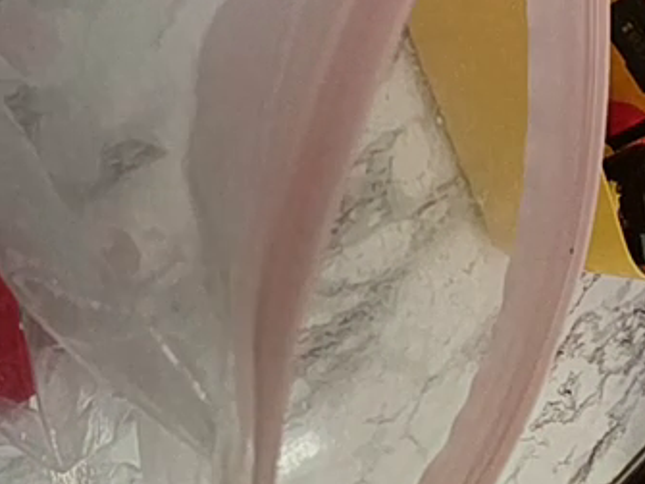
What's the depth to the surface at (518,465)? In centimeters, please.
Measured from the camera, the surface at (518,465) is 46.5 cm away.
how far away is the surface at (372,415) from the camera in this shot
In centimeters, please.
The z-distance from the camera to the surface at (372,415) is 38.2 cm.
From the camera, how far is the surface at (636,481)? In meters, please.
The camera is separated from the surface at (636,481) by 0.565 m.
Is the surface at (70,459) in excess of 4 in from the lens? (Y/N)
Y
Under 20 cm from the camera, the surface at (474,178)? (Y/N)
N
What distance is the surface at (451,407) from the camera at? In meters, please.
The surface at (451,407) sits 0.420 m from the camera.
